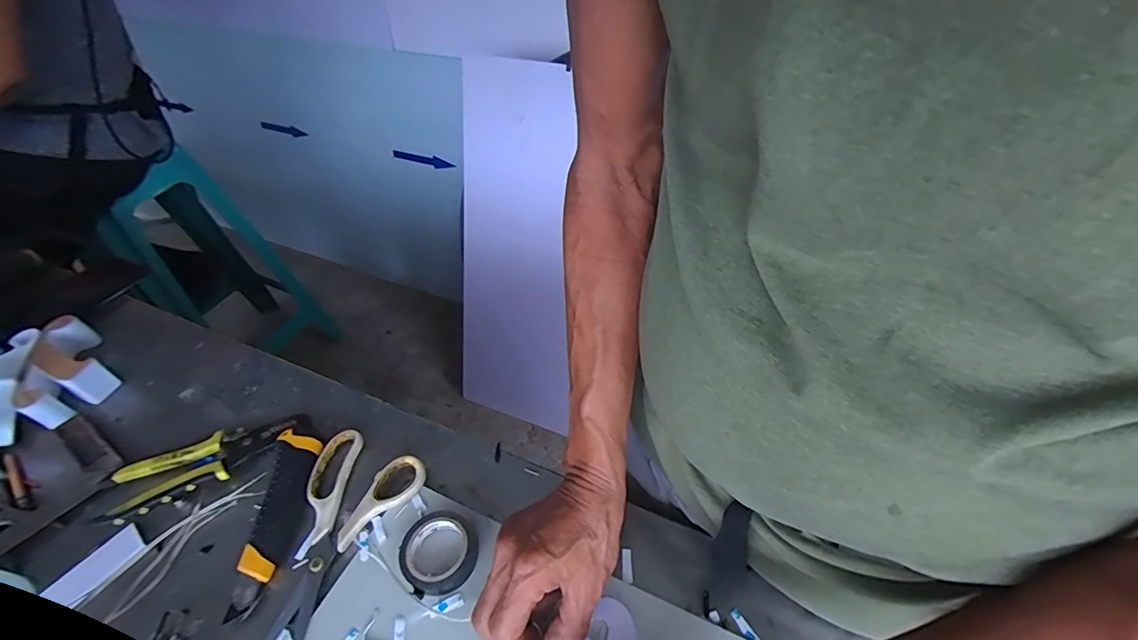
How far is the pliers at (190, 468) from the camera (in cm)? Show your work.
Opposite edges: (116, 485), (306, 415)
Real span across the line of sight ≈ 19.2 cm
Apparent span = √((306 − 116)² + (485 − 415)²) = 202 px
Focal length ≈ 480 px
Distance from the camera = focal length × real span ÷ apparent span = 480 × 19.2 ÷ 202 = 45.6 cm
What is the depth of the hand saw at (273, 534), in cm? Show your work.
Opposite edges: (308, 421), (247, 615)
Real span across the line of sight ≈ 17.7 cm
Apparent span = √((308 − 247)² + (615 − 421)²) = 203 px
Distance from the camera = focal length × real span ÷ apparent span = 480 × 17.7 ÷ 203 = 41.9 cm
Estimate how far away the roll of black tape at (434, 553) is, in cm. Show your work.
Opposite edges: (438, 511), (438, 595)
Real span across the line of sight ≈ 6.8 cm
Apparent span = 595 − 511 = 84 px
Distance from the camera = focal length × real span ÷ apparent span = 480 × 6.8 ÷ 84 = 38.9 cm
